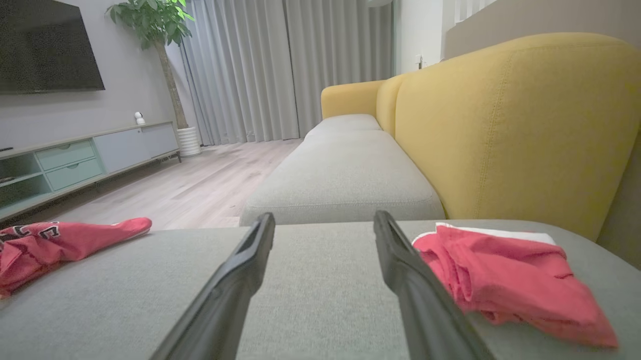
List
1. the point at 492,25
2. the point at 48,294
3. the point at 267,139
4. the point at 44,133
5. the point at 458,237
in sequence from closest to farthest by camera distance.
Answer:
the point at 458,237 < the point at 48,294 < the point at 492,25 < the point at 44,133 < the point at 267,139

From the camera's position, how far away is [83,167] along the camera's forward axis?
1.882m

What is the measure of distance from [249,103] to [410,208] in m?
3.659

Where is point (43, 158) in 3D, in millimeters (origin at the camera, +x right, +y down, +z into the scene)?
(-1915, -289, 1612)

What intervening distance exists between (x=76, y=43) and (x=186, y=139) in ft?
4.437

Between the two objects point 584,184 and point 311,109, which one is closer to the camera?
point 584,184

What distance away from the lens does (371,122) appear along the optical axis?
203.9 centimetres

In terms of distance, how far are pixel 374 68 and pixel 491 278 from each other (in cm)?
371.7

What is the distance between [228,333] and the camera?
6.5cm

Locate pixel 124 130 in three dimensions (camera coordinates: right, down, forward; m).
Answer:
(-1.812, -0.645, 2.229)

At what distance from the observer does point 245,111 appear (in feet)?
12.379

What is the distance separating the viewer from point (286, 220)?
25.86 inches

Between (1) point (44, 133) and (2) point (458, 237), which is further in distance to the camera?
(1) point (44, 133)

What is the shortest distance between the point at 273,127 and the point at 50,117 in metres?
2.449

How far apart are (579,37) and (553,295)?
1.673 feet

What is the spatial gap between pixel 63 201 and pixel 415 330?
2.952 metres

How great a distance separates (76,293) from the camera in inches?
13.06

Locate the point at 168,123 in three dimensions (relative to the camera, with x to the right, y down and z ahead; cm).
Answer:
(-174.2, -87.4, 279.4)

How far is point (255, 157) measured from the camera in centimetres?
284.1

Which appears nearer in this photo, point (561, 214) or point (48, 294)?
point (48, 294)

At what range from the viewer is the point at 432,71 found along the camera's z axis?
2.889 feet

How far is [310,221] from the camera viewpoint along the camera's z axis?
2.126ft

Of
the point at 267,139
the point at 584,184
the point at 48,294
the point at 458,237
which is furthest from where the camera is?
the point at 267,139
